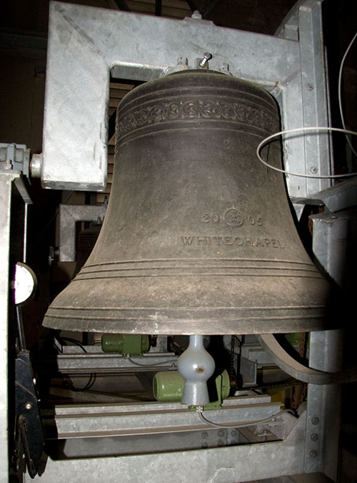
the bronze bell @ (194,220) physical width: 0.59m
lens-to-bronze bell @ (194,220) distance: 1.45m
